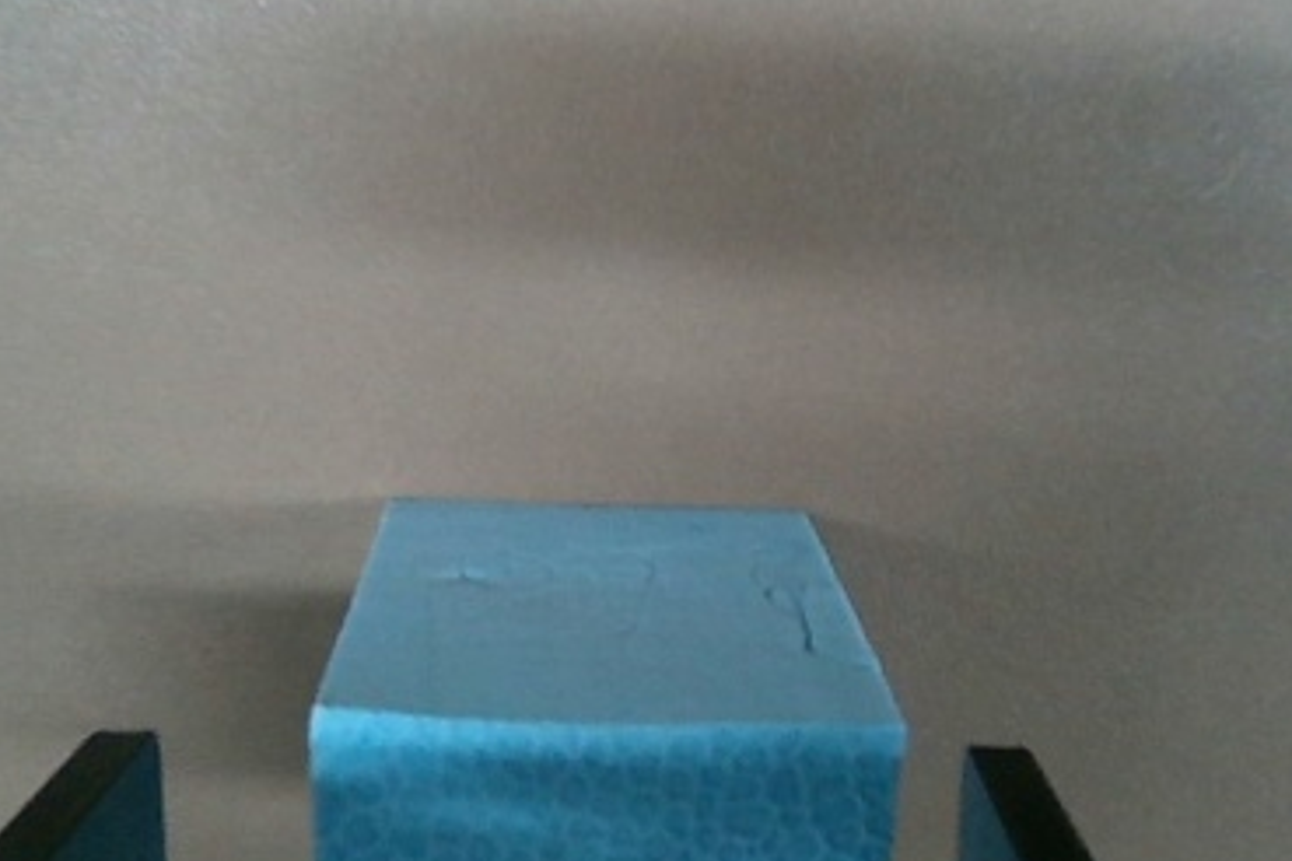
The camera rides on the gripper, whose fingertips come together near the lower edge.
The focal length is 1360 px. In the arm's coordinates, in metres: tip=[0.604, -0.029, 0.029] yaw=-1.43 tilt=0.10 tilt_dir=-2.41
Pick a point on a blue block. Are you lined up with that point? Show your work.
Blue block: pixel (610, 726)
Going straight down, the gripper lands at: (563, 825)
Error right in the image ≈ 0.005 m
Error up in the image ≈ 0.031 m
Image right, in the arm's axes = (cos(yaw), sin(yaw)) = (cos(-1.43), sin(-1.43)) = (0.140, -0.990)
Image up, in the arm's axes = (-sin(yaw), cos(yaw)) = (0.990, 0.140)
Move = error right × image right + error up × image up = 0.005 × (0.140, -0.990) + 0.031 × (0.990, 0.140) = (0.031, -0.001) m
New position = tip + move = (0.604, -0.029) + (0.031, -0.001) = (0.635, -0.030) m
Length of the move = √(0.031² + (-0.001)²) = 0.031 m
Lined up (within 0.02 m)? 0.031 ≥ 0.02, so no
